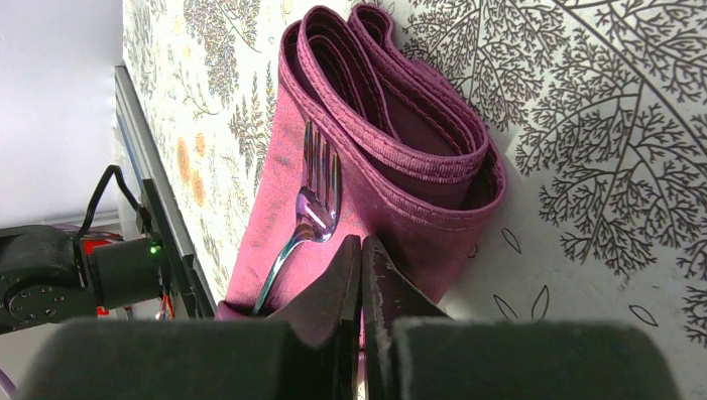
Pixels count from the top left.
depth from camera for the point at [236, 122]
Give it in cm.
I'd say 25.4 centimeters.
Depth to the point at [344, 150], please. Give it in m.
That's 0.118 meters.
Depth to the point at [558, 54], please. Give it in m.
I'd estimate 0.094 meters.
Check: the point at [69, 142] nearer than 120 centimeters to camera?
yes
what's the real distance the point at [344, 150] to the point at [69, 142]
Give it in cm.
Somewhere around 66.2 centimeters.
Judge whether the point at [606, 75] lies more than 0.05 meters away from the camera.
yes
